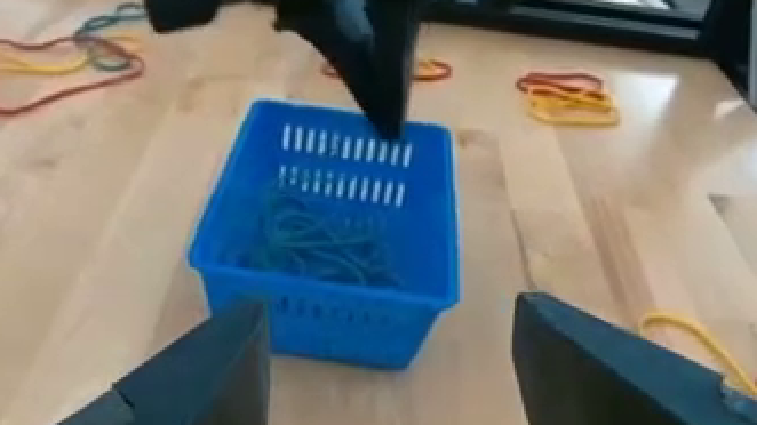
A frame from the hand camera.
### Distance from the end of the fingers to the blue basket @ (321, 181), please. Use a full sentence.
From the fingertips, the distance to the blue basket @ (321, 181) comes to 13 in.

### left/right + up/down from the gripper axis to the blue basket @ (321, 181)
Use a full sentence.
To center the blue basket @ (321, 181) on the tool axis, the gripper moves 1 in left and 3 in down.

